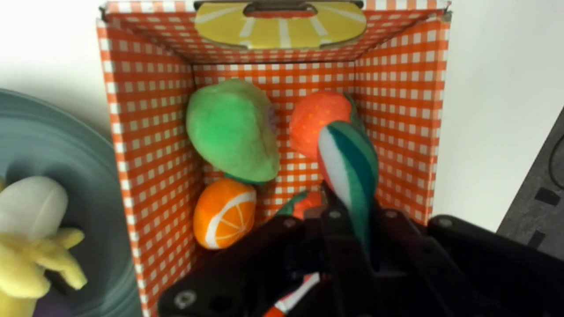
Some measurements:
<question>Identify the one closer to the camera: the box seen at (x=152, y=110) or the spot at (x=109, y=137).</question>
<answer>The box seen at (x=152, y=110).</answer>
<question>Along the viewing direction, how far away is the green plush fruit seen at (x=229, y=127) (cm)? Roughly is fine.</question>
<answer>I'd estimate 21 cm.</answer>
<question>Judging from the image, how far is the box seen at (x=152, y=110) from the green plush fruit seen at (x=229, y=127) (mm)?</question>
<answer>It comes to 47 mm.</answer>
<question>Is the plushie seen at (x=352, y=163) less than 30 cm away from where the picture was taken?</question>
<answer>Yes.</answer>
